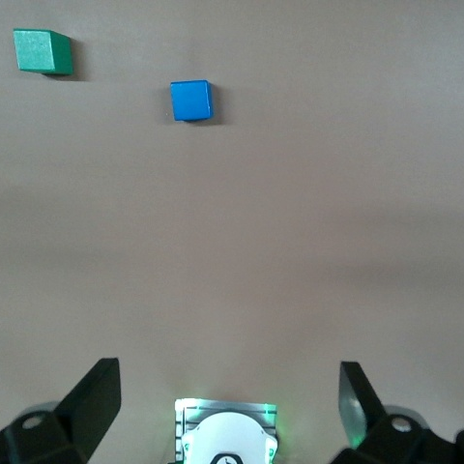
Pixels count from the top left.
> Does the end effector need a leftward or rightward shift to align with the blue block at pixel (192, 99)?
I'm going with left.
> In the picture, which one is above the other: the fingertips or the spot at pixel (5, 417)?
In the picture, the fingertips are above the spot at pixel (5, 417).
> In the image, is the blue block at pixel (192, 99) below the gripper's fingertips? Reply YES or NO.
NO.
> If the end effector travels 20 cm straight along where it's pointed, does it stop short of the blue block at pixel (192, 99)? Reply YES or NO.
YES
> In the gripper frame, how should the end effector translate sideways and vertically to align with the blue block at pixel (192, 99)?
It's 7.5 cm to the left and 20.1 cm up.
